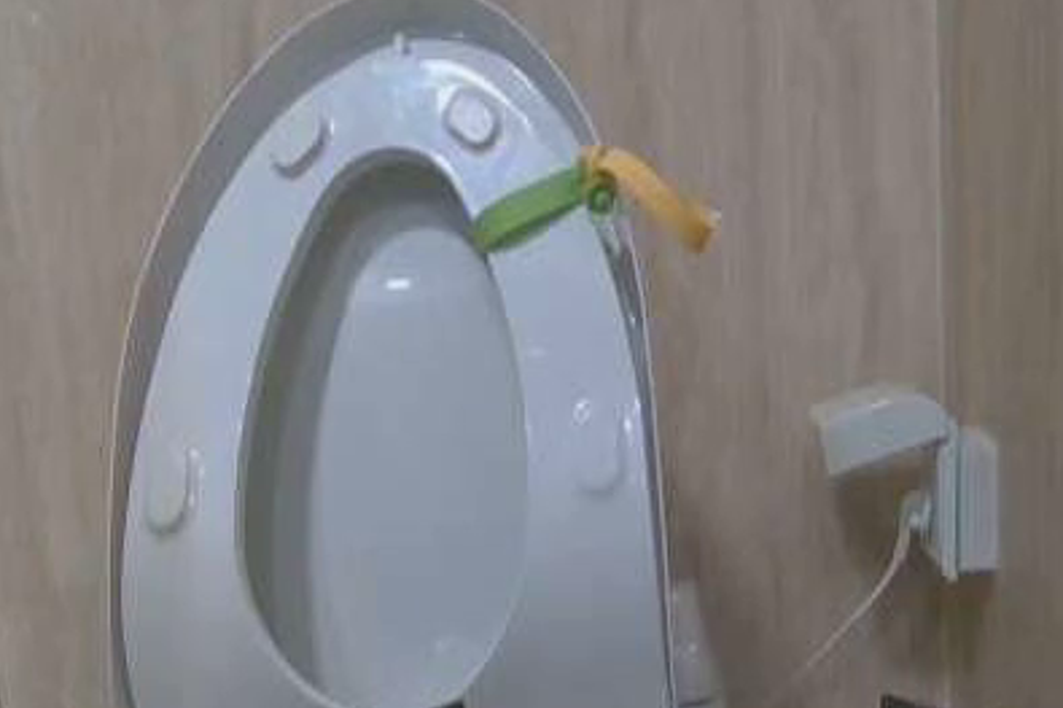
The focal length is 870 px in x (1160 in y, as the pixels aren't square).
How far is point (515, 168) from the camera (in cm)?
61.4
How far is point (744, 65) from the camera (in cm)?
89.2
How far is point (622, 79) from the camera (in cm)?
89.6
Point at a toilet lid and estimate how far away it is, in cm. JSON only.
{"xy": [386, 499], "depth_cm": 64.8}
